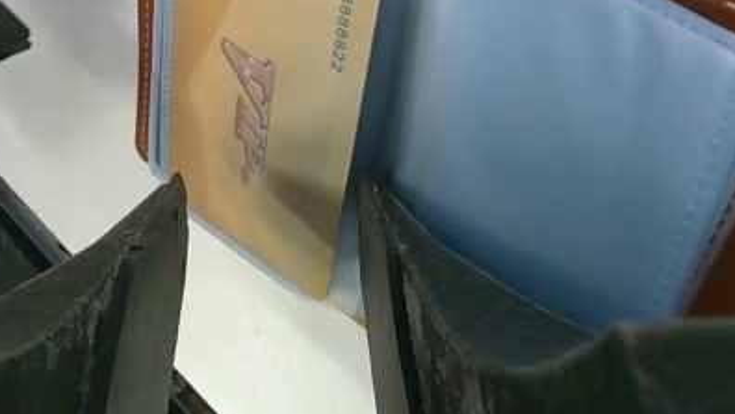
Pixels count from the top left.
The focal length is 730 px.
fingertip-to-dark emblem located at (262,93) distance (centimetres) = 2.2
